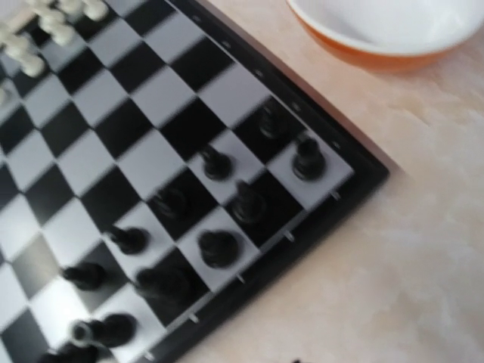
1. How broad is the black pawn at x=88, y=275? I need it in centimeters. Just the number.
1.5
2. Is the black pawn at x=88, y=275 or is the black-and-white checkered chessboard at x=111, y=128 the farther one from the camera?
black-and-white checkered chessboard
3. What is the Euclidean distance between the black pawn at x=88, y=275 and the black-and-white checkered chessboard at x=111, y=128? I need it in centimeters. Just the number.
9.0
